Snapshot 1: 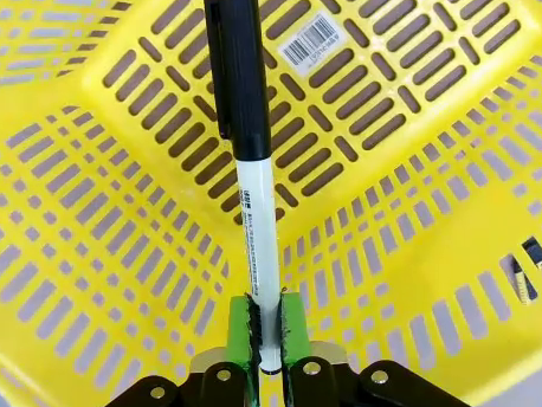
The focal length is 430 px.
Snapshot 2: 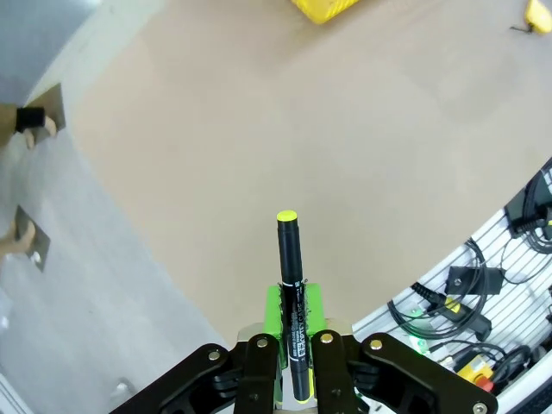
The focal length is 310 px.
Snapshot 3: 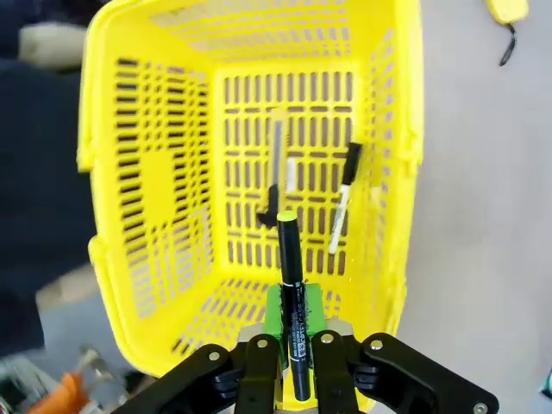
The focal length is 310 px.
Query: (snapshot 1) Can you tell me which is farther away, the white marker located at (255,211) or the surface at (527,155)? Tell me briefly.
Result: That's the surface at (527,155).
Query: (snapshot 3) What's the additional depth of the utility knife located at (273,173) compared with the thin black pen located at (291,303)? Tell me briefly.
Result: The gap is 9 inches.
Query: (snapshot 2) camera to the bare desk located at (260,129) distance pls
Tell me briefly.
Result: About 17 inches from the camera.
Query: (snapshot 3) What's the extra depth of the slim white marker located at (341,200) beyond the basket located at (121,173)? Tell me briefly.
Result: 4 inches more distance.
